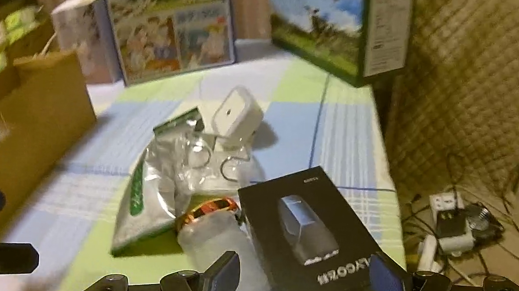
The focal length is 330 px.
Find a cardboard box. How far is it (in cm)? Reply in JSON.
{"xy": [340, 10], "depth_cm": 44.9}
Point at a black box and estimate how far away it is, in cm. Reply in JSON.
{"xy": [313, 245], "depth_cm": 23.1}
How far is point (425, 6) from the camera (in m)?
0.55
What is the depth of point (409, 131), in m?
0.70
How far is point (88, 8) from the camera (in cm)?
43.6
